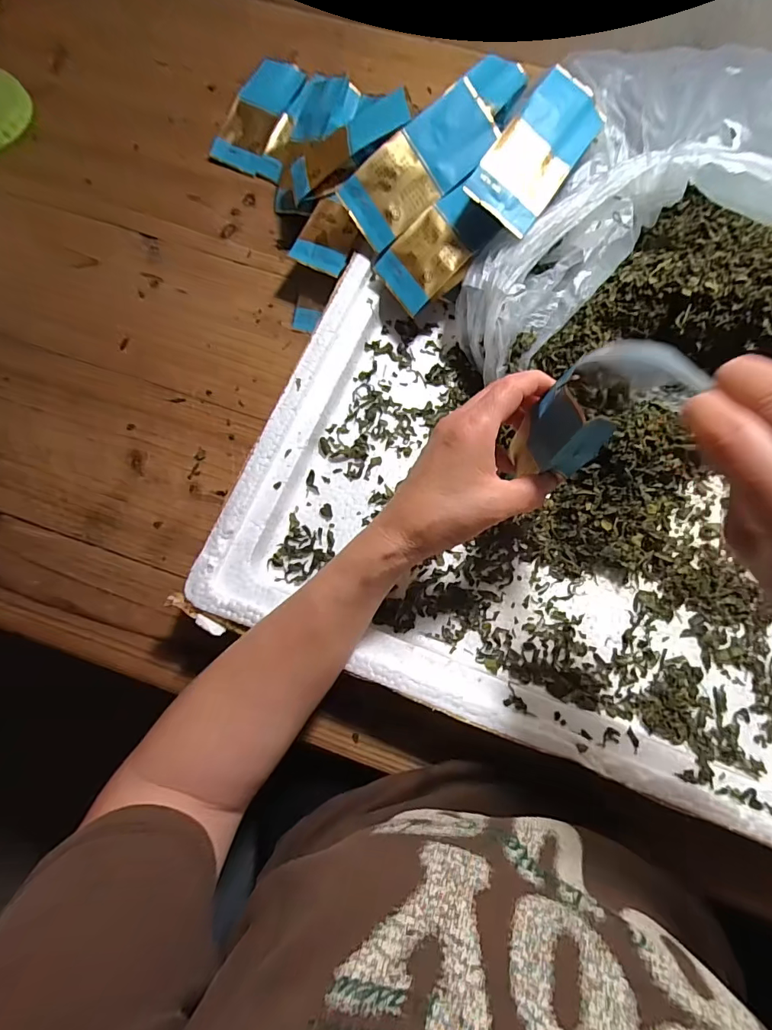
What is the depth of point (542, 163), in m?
0.326
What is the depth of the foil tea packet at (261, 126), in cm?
47.1
